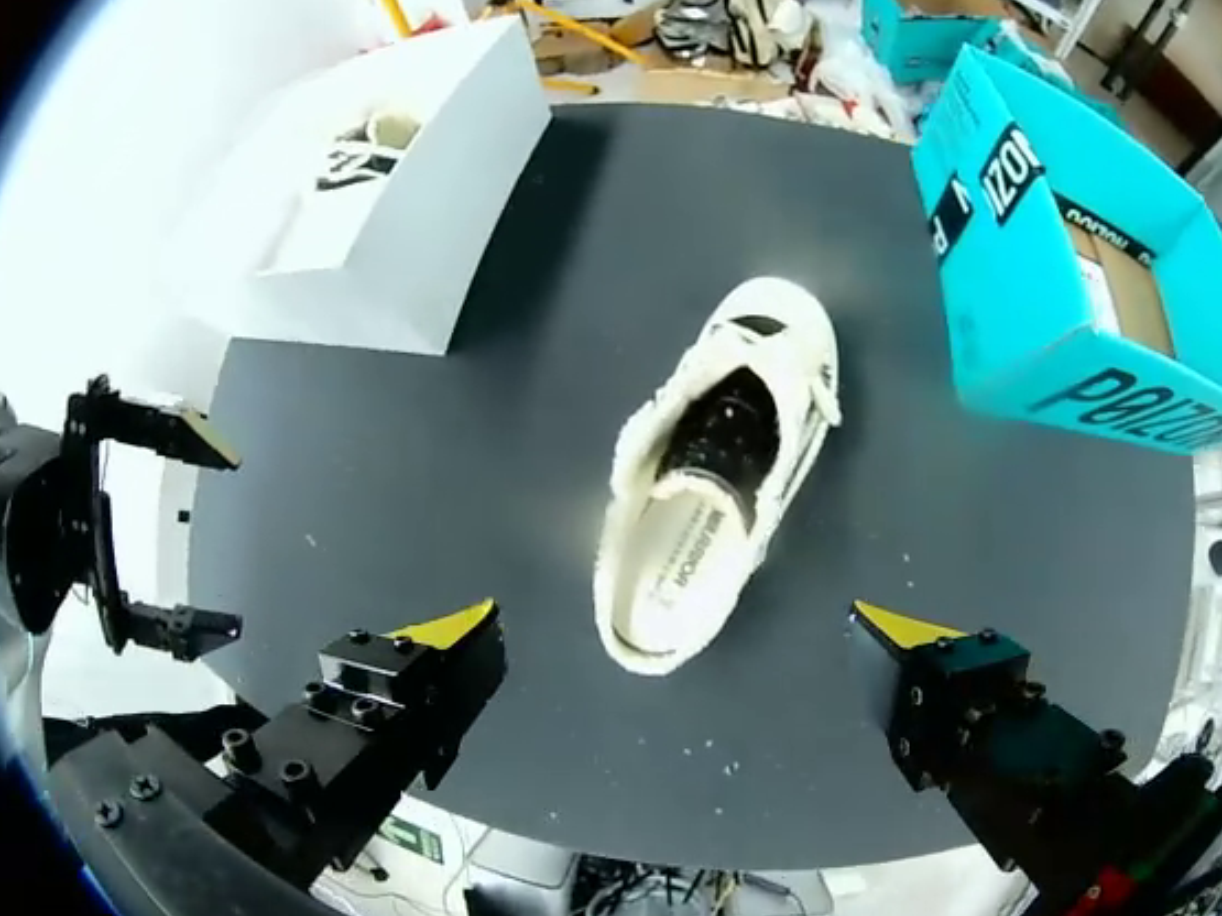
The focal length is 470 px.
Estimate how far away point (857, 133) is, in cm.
37.6
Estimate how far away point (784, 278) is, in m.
0.340
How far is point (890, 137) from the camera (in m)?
1.137
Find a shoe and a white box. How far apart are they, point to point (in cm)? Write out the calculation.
Shoe: at (712, 492), depth ≈ 22.0 cm
White box: at (412, 192), depth ≈ 24.0 cm
Gap in the image plane ≈ 27.4 cm
Depth gap = 24.0 - 22.0 = 2.0 cm
Distance = sqrt(gap in the image plane^2 + depth gap^2) = sqrt(27.4^2 + 2.0^2) = 27.5 cm
